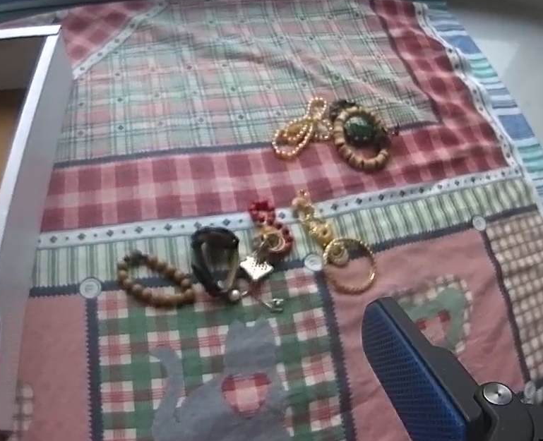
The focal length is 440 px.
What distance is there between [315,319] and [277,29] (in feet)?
1.523

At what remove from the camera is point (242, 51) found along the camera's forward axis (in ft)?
2.039

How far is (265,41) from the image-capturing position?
64.2 cm

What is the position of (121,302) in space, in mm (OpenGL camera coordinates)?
(-151, -87, -425)

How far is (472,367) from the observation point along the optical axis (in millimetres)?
449

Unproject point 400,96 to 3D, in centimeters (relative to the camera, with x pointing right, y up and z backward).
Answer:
(20.2, 18.2, -62.9)

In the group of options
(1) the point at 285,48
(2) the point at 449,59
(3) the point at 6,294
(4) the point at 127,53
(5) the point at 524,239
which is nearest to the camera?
(3) the point at 6,294

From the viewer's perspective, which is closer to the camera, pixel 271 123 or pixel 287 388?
pixel 287 388

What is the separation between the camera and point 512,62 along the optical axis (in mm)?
751

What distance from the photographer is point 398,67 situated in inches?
26.30

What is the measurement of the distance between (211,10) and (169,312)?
494mm

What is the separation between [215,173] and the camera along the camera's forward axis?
1.698ft

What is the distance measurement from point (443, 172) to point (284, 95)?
0.249 metres

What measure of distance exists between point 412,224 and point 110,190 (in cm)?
36.9

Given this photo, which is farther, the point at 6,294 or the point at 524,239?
the point at 524,239

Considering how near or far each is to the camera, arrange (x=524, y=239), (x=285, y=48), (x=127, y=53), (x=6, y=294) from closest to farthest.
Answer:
(x=6, y=294), (x=524, y=239), (x=127, y=53), (x=285, y=48)

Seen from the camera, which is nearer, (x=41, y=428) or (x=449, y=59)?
(x=41, y=428)

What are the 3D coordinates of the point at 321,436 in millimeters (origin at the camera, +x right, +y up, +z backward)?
(59, -214, -397)

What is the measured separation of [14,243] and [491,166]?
63.4 cm

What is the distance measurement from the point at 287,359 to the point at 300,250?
0.123 m

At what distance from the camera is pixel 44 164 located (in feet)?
1.489

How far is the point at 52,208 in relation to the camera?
460 millimetres

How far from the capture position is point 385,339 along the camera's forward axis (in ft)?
0.366
